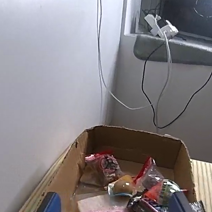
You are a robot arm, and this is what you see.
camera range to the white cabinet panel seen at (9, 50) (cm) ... 21.9
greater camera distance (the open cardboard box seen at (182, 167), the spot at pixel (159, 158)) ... spot at pixel (159, 158)
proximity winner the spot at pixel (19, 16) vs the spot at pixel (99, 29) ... spot at pixel (19, 16)
